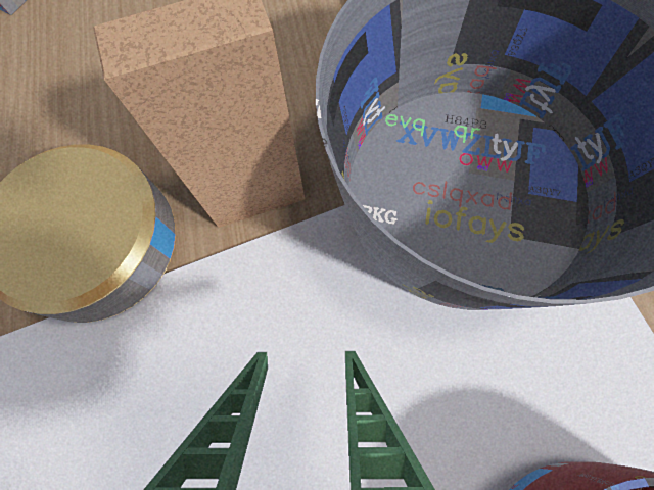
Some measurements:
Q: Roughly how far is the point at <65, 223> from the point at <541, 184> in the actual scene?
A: 24 cm
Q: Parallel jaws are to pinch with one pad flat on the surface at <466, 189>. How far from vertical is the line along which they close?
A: 0°
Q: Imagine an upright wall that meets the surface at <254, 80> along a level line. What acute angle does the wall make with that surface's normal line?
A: 90°
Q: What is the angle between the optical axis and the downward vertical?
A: 18°
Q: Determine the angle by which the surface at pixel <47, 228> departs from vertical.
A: 90°
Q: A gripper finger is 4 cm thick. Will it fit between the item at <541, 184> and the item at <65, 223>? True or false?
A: true
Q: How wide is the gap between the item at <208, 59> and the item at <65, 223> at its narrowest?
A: 2 cm
